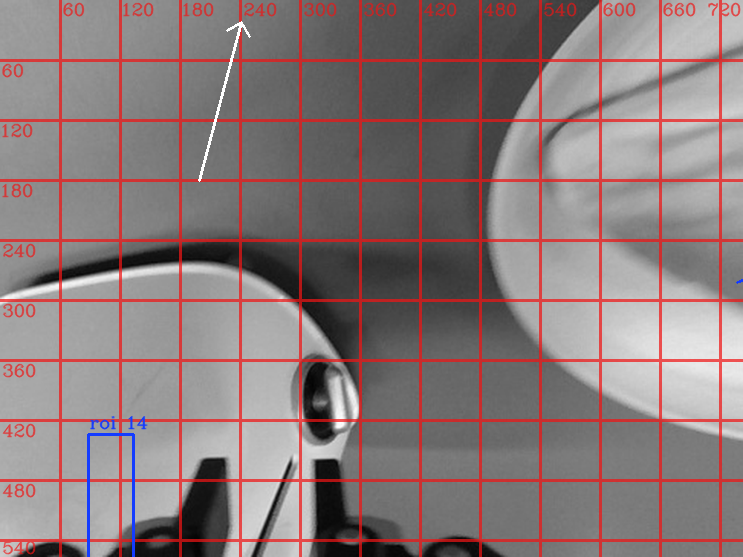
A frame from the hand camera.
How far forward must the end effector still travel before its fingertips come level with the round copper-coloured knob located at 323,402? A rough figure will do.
10 cm
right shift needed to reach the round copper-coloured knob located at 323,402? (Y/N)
Y
